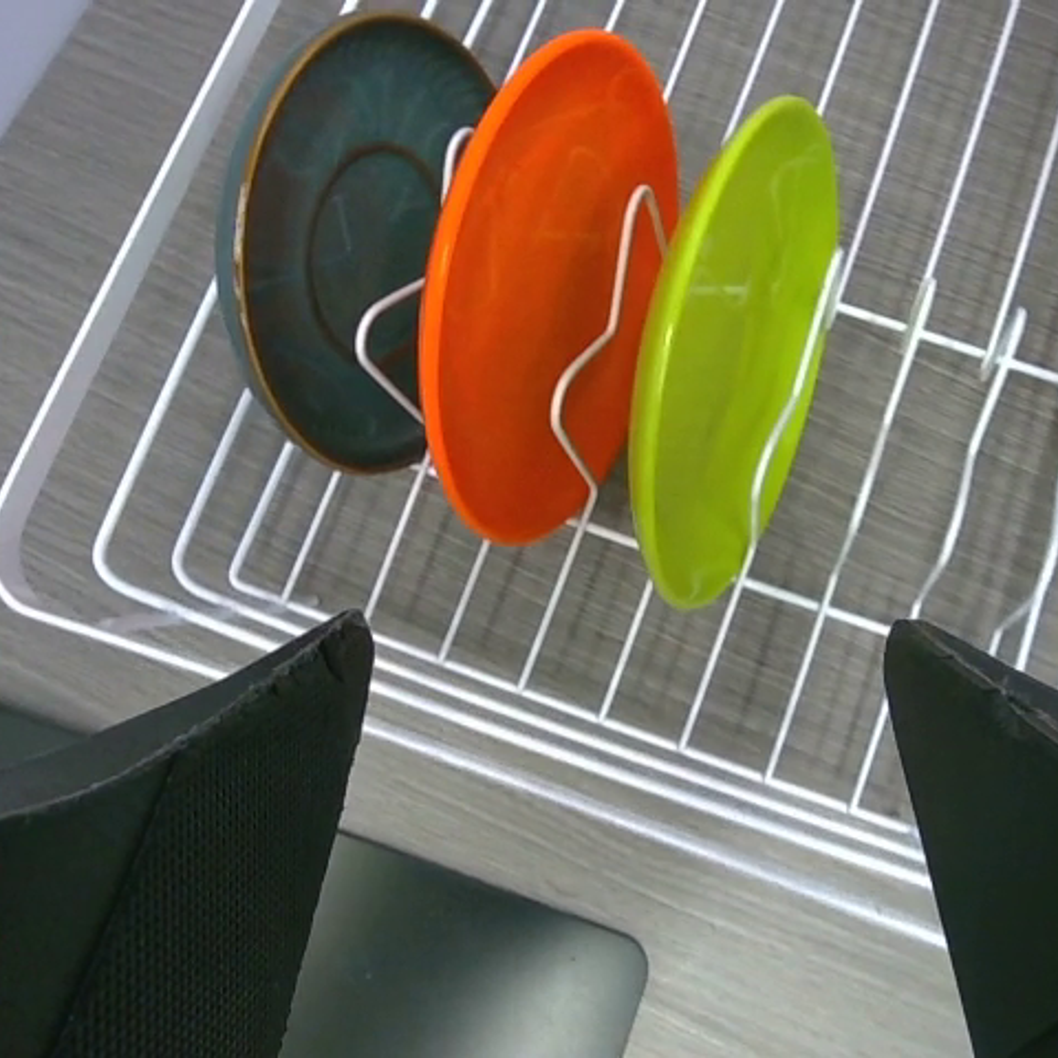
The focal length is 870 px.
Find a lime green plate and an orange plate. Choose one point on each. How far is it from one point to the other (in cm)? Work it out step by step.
Lime green plate: at (732, 342), depth ≈ 24.2 cm
Orange plate: at (545, 276), depth ≈ 24.7 cm
Offset in the image plane ≈ 5.7 cm
Depth offset = 24.7 - 24.2 = 0.5 cm
Total distance = √(offset in the image plane² + depth offset²) = √(5.7² + 0.5²) = 5.7 cm
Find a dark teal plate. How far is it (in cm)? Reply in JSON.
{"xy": [325, 243], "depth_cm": 24.4}
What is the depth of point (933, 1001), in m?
0.301
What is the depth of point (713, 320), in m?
0.222
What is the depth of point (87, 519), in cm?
32.7
